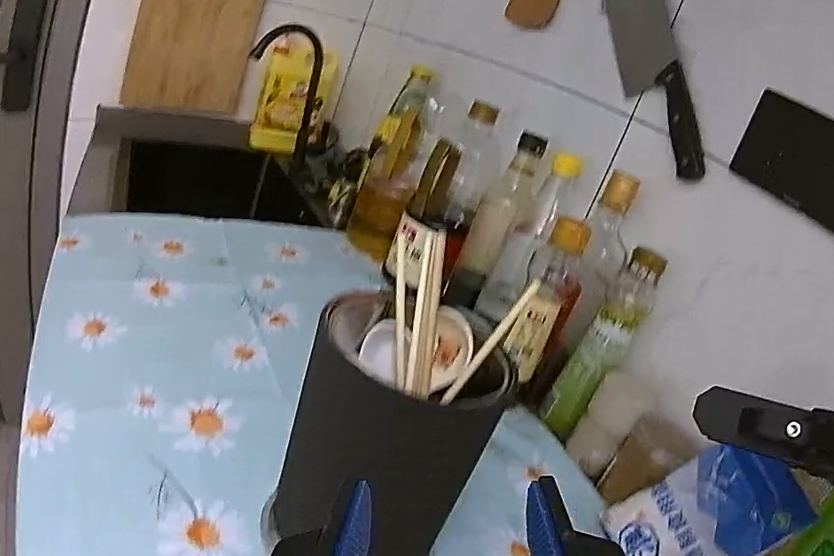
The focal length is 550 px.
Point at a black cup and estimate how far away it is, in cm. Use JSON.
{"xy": [417, 454], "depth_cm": 25.6}
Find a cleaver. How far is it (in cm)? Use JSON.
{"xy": [634, 2], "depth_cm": 48.8}
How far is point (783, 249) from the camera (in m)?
0.404
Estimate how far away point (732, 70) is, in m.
0.421
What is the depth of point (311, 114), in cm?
104.6
